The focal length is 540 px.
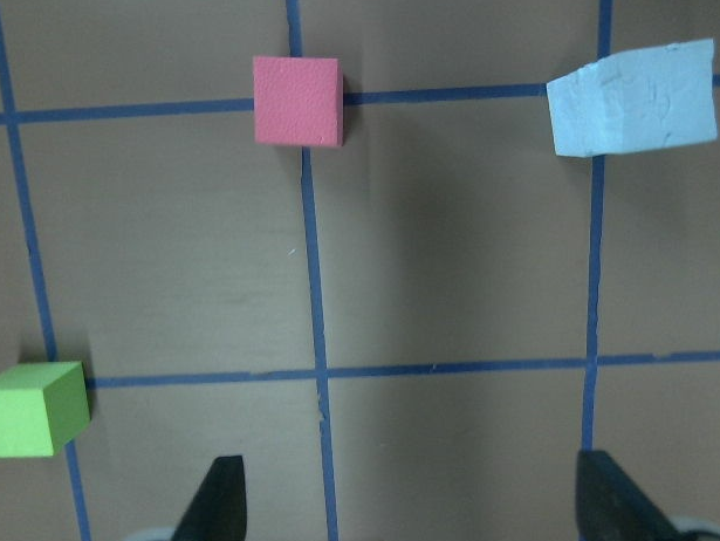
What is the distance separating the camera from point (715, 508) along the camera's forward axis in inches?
19.94

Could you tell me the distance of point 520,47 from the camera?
430 millimetres

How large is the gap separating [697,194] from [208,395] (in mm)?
457

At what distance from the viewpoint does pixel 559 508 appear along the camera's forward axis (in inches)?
20.07

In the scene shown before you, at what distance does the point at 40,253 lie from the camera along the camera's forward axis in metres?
0.472

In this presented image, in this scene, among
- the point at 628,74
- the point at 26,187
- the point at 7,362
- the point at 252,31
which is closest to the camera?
the point at 628,74

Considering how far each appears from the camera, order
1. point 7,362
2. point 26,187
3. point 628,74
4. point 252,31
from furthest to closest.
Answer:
point 7,362 → point 26,187 → point 252,31 → point 628,74

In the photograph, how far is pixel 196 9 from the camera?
430mm

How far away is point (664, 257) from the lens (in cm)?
46.1

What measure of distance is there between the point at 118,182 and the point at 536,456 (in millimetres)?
443

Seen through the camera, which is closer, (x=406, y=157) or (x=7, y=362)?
(x=406, y=157)

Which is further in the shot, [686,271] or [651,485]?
[651,485]

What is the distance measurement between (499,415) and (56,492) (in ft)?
1.389

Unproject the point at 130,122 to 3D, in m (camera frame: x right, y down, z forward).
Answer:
(-0.189, -0.122, 0.449)

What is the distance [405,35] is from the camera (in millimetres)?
430

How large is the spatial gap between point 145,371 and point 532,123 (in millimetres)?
398

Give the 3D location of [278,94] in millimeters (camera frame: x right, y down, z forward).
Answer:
(-58, -124, 383)

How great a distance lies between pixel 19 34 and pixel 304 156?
9.75 inches

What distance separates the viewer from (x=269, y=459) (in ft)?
1.660

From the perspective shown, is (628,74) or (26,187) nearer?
(628,74)

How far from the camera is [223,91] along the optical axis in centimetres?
44.2

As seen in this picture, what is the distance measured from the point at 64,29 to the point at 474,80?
331mm

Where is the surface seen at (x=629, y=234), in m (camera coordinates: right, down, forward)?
(0.228, -0.030, 0.458)
